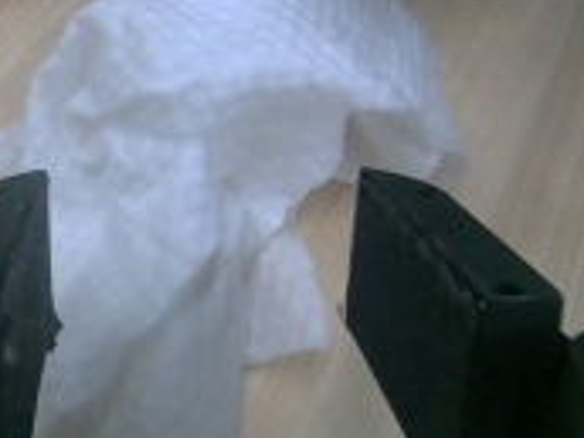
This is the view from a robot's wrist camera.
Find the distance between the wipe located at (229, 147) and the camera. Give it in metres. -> It's about 0.115 metres away.
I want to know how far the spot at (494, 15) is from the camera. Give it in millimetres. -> 196 millimetres or so.
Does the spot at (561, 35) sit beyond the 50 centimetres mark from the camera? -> Nope
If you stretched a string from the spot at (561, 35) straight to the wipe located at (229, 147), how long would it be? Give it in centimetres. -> Best guess: 11.8 centimetres.
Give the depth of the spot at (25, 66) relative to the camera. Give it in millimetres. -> It's roughly 148 millimetres from the lens.
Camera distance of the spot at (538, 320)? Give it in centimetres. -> Estimated at 7.1 centimetres.
